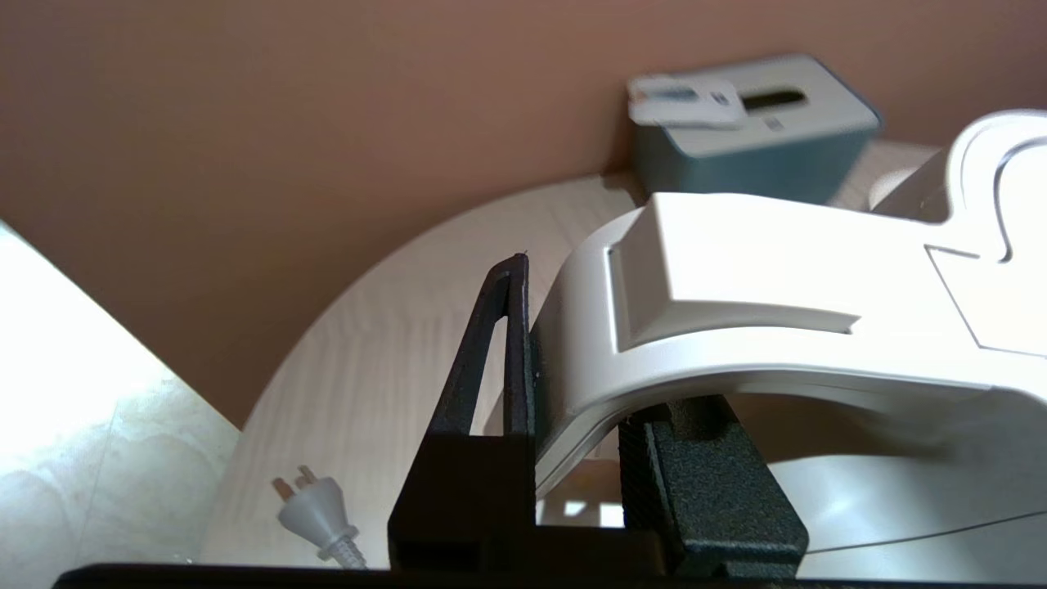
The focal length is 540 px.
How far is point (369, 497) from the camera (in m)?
0.34
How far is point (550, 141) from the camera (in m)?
0.49
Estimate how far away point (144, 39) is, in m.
0.34
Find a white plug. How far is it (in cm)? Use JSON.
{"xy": [314, 510], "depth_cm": 32.8}
